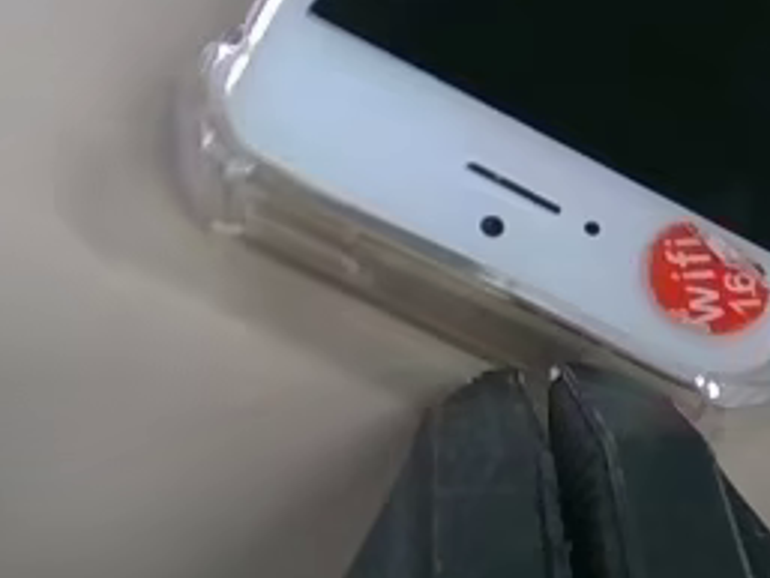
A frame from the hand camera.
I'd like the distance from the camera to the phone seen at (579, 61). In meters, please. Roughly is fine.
0.11m

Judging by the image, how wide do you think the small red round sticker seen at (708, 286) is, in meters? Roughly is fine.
0.01m

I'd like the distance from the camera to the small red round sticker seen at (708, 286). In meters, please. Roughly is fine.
0.10m

